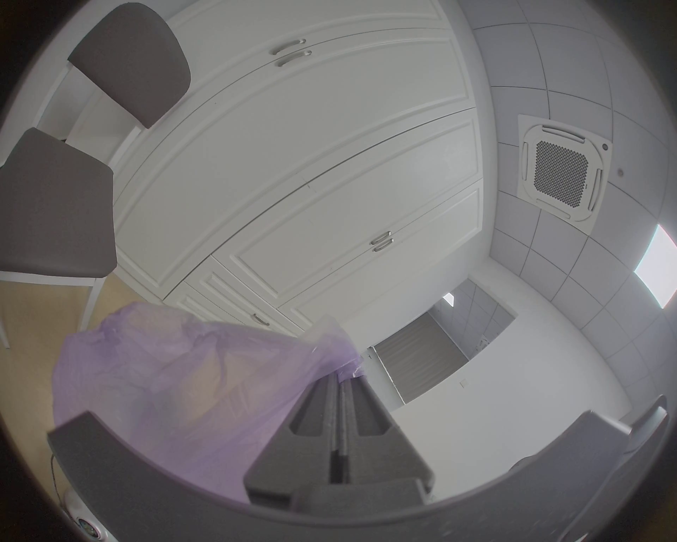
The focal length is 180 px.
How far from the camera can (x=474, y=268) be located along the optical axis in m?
2.406

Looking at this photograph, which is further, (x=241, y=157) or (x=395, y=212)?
(x=395, y=212)

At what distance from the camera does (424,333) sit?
6837 millimetres

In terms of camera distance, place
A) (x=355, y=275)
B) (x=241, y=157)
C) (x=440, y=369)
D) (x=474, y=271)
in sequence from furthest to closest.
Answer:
1. (x=440, y=369)
2. (x=474, y=271)
3. (x=355, y=275)
4. (x=241, y=157)

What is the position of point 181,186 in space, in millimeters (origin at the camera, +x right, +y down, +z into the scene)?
(-498, -273, 435)

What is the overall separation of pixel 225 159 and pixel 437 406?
269.1cm

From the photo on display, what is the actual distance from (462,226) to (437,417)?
205.6 centimetres

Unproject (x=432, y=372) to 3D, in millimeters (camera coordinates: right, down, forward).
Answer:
(3463, 3700, 5749)

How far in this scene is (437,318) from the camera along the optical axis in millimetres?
6537

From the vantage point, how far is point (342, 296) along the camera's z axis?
0.965m

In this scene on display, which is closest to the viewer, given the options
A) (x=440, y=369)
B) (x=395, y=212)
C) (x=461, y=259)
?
(x=395, y=212)

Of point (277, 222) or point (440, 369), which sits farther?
point (440, 369)

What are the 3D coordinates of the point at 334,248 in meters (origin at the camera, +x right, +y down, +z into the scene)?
(-0.017, -0.098, 0.774)

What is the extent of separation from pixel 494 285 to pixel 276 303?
284.5cm

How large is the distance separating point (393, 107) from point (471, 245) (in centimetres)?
214.9

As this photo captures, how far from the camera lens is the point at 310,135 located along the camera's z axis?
19.37 inches

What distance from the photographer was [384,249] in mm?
869

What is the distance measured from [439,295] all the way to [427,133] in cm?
231.2

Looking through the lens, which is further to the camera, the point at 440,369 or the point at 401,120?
the point at 440,369

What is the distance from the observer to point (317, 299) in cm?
91.3

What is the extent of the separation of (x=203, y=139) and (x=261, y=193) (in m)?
0.256

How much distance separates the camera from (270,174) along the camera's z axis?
526 millimetres

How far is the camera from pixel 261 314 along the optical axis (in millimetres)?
846
